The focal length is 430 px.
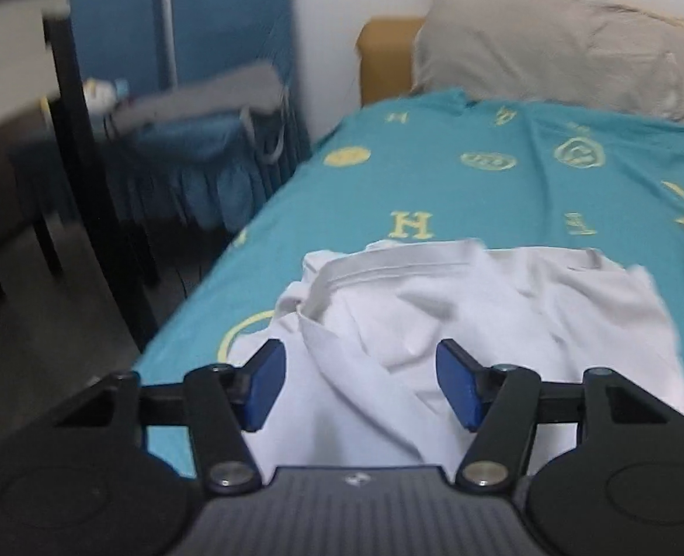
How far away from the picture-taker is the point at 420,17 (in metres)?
0.87

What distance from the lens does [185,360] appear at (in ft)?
1.04

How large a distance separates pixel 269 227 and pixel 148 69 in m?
0.98

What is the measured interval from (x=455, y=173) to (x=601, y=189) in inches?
7.74

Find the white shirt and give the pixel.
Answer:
(469, 315)

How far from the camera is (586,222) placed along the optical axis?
0.42 metres

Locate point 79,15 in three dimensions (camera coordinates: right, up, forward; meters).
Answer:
(-0.860, 0.814, 1.017)

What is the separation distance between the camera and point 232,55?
1041 millimetres

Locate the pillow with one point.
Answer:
(562,40)

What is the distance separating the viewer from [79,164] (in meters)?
0.57

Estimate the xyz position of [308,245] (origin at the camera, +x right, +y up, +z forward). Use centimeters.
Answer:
(-3.4, 3.3, 43.5)

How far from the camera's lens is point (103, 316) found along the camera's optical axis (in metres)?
1.01

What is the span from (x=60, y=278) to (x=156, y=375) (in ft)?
3.73

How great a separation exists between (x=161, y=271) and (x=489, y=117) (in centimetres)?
87.8

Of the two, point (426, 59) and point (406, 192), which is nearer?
point (406, 192)

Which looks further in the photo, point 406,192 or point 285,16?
point 285,16

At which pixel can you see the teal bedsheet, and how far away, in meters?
[469, 187], 0.507 meters

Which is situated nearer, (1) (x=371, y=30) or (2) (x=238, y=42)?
(1) (x=371, y=30)

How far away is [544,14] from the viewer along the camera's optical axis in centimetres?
68.7

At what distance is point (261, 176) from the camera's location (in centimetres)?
87.0
